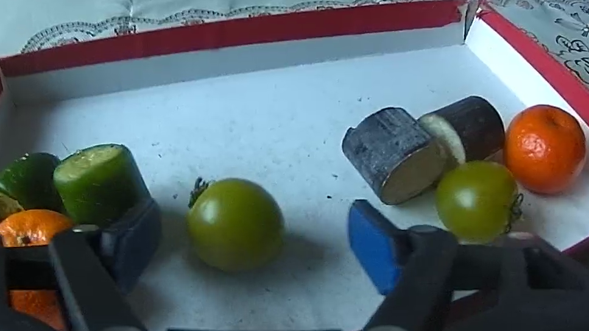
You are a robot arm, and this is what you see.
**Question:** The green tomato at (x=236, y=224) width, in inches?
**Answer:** 1.3 in

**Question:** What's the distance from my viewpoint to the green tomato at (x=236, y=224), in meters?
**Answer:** The camera is 0.144 m from the green tomato at (x=236, y=224).

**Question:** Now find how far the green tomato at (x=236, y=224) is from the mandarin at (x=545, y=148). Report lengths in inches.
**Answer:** My estimate is 5.6 in.

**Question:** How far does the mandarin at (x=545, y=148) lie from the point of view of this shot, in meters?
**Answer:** 0.177 m from the camera.

